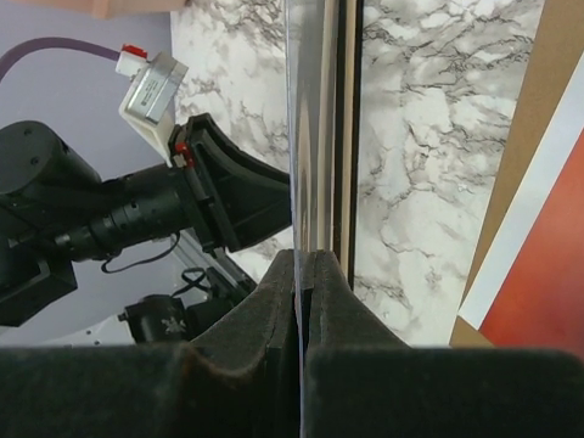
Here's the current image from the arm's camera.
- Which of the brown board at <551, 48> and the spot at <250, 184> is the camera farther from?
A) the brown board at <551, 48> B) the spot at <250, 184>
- B) the spot at <250, 184>
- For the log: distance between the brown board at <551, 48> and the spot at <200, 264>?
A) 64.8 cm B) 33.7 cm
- A) 64.8 cm
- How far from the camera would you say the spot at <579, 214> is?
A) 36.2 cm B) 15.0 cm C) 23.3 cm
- C) 23.3 cm
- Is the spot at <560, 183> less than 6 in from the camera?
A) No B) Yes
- A) No
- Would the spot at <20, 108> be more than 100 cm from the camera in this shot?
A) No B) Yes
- A) No
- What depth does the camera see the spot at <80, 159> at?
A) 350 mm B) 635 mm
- A) 350 mm
